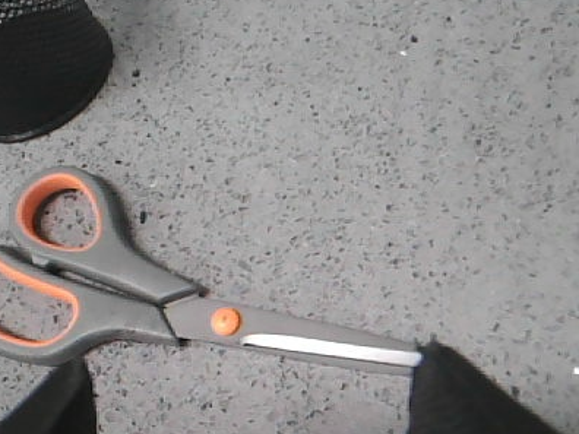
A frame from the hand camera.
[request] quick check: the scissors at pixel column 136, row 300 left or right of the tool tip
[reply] left
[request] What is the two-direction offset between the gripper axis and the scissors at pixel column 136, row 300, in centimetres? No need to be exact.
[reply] left 4 centimetres, down 5 centimetres
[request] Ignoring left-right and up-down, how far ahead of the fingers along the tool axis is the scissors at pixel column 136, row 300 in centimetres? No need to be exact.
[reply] approximately 13 centimetres
